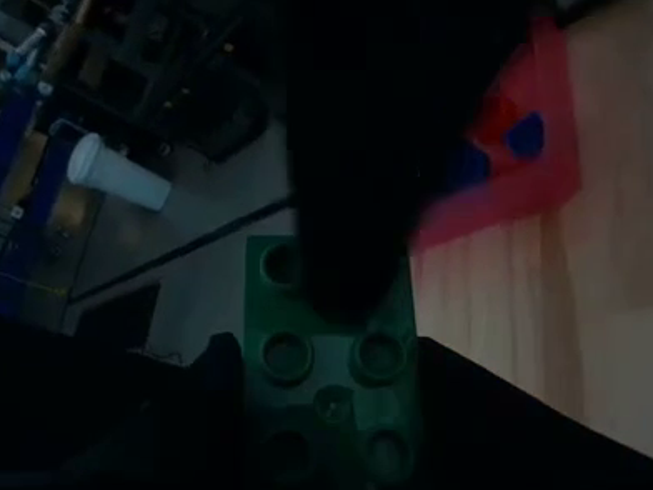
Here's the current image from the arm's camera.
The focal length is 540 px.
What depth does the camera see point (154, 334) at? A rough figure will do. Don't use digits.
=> ten feet
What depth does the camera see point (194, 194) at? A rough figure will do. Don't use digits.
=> eleven feet
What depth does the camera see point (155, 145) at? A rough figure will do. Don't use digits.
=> twelve feet
